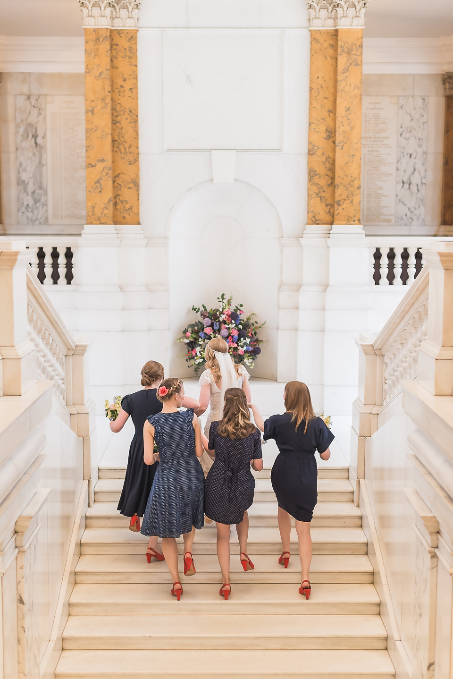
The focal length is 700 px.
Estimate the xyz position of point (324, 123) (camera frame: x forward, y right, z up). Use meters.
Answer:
(8.67, 1.21, 2.66)

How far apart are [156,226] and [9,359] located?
5060 millimetres

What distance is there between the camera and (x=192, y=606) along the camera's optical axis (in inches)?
207

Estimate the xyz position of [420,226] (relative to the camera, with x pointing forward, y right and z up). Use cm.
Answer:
(1088, 299, 175)

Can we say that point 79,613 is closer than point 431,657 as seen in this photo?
No

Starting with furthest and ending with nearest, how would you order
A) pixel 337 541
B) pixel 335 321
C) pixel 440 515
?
pixel 335 321 > pixel 337 541 > pixel 440 515

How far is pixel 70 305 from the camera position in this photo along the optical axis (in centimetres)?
895

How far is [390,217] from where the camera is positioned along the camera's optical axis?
10859mm

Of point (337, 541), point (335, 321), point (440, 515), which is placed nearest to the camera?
point (440, 515)

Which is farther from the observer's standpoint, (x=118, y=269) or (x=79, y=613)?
(x=118, y=269)

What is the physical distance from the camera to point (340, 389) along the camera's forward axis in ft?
28.9

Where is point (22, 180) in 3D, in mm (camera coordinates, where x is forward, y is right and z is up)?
(10961, -3177, 2472)

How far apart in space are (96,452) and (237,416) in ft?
7.34

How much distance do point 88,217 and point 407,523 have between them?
5.76 m

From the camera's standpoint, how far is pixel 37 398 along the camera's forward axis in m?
4.18

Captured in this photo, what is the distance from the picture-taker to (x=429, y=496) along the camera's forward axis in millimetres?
3877

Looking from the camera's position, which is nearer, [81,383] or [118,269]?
[81,383]

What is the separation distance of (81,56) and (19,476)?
28.2 feet

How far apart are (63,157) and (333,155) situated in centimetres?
448

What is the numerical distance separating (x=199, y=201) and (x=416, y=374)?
5.32 metres

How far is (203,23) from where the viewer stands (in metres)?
8.44

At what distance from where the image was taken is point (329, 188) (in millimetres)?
8820

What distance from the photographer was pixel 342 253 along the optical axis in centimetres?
871
